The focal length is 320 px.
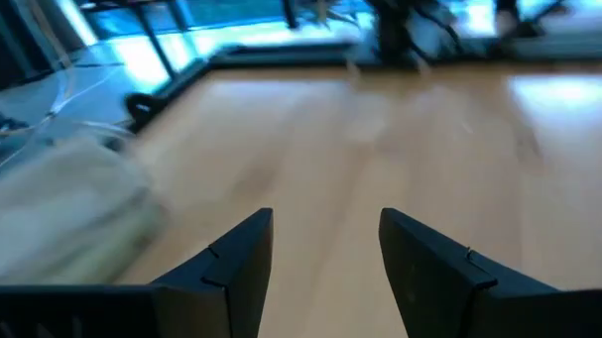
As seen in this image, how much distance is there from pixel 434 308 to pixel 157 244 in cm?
32.6

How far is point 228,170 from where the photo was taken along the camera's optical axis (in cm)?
40.2

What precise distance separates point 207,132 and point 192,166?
0.08m

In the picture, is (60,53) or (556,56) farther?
(60,53)

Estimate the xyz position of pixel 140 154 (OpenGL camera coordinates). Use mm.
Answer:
(-244, 23, -482)

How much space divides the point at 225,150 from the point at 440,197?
276mm

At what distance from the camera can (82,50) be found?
14.341 feet

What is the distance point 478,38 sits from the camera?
0.46 meters

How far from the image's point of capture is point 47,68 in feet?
13.64

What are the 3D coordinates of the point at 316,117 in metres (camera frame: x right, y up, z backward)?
(0.022, 0.072, -0.448)

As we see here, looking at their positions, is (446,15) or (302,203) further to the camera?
(446,15)

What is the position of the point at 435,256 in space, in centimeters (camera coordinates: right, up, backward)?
(3.1, -2.0, -7.3)

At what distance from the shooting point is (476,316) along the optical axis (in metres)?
0.06

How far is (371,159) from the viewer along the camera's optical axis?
359 mm

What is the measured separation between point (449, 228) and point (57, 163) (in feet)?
1.26

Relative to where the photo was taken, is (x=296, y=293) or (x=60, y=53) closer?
(x=296, y=293)

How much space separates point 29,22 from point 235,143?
5.07 m

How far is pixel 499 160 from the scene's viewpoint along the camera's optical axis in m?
0.32

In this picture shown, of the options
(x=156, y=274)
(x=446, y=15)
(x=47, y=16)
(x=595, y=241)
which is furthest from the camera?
(x=47, y=16)

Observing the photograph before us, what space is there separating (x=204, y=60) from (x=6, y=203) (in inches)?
17.63

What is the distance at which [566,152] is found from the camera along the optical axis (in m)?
0.31

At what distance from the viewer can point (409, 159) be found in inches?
13.63

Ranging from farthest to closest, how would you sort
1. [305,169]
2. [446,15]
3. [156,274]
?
[446,15] → [305,169] → [156,274]
